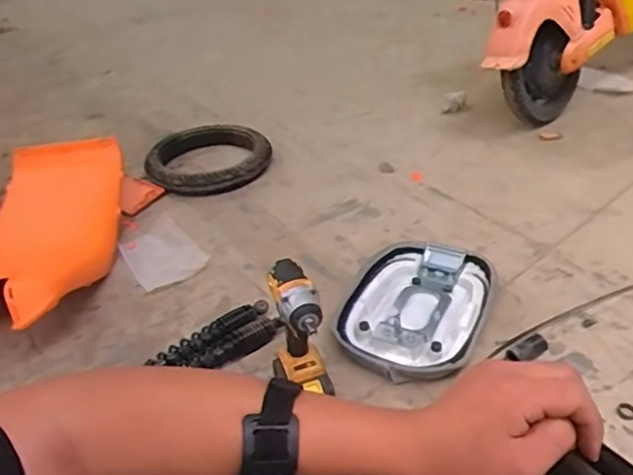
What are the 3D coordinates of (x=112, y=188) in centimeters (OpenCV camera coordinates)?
(-49.0, -11.8, 143.5)

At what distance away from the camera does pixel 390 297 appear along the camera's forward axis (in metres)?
1.221

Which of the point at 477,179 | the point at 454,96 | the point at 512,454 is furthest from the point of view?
the point at 454,96

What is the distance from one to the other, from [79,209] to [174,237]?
0.247 meters

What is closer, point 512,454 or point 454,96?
point 512,454

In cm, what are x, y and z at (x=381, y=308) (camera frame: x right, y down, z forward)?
(12.9, 14.2, 118.0)

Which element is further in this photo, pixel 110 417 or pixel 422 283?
pixel 422 283

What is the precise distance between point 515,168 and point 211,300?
91.6 centimetres

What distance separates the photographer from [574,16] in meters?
1.676

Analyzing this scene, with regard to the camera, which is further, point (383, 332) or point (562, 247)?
point (562, 247)

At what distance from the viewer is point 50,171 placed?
146.3cm

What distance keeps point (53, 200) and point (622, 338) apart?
50.58 inches

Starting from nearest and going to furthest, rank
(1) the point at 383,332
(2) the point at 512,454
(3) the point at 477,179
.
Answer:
(2) the point at 512,454
(1) the point at 383,332
(3) the point at 477,179

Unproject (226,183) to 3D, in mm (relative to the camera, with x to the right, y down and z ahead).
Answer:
(-238, -142, 1575)

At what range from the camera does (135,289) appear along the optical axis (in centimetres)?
128.7

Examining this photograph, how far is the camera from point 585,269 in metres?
1.269

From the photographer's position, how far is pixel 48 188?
4.771ft

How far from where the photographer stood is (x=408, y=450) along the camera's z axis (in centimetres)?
38.7

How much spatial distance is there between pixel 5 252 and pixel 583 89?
1817 millimetres

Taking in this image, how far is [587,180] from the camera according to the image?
5.120 feet

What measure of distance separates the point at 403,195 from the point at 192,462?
124.3cm

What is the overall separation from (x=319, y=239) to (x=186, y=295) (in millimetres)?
341

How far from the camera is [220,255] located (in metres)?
1.364
